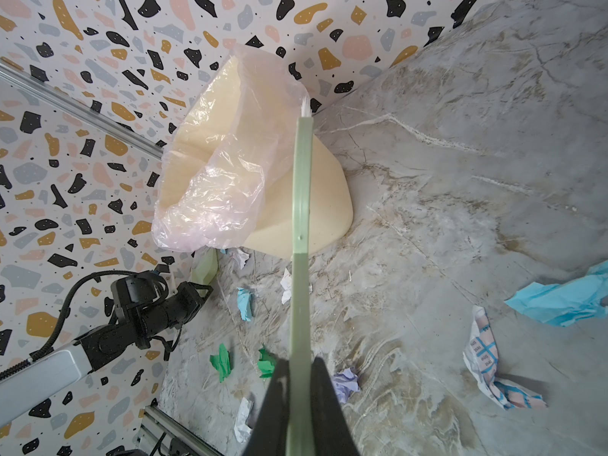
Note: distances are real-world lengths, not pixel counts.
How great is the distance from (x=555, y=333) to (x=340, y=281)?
0.26 metres

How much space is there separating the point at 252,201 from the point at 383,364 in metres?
0.27

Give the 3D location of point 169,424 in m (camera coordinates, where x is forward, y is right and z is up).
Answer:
(0.636, -0.335, -0.459)

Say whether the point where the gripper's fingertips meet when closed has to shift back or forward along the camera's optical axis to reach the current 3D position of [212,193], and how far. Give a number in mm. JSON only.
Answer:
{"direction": "forward", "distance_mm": 181}

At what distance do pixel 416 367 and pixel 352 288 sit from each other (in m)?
0.13

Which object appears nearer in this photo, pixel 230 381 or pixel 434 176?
pixel 434 176

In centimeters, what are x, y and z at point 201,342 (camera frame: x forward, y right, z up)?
(66.8, -26.9, -28.0)

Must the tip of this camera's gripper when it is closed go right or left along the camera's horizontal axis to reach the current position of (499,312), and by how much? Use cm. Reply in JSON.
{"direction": "right", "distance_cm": 22.1}

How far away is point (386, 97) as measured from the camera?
50.7 cm

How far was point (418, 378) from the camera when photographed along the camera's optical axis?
319mm

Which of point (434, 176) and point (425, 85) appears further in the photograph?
point (425, 85)

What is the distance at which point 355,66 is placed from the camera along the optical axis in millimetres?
563

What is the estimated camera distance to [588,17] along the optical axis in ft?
1.06

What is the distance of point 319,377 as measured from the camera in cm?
8.1

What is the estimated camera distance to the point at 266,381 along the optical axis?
478 millimetres

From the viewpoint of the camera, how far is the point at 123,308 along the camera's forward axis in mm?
481

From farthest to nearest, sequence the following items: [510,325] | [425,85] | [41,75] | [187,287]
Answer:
[41,75]
[187,287]
[425,85]
[510,325]

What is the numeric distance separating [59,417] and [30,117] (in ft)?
2.38

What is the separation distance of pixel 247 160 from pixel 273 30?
397 mm

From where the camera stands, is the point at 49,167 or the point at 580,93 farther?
the point at 49,167

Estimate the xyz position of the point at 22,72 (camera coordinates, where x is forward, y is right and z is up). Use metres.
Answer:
(0.641, -0.724, 0.375)

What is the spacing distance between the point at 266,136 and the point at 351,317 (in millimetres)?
284

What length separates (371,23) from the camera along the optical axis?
1.597ft

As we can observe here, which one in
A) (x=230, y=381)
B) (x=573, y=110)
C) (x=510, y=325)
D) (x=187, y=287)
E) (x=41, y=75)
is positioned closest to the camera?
(x=510, y=325)

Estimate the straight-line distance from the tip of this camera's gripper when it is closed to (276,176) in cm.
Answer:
22.6

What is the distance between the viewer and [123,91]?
0.68 m

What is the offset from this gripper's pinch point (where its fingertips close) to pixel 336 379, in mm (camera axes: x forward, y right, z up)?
(277, 49, -154)
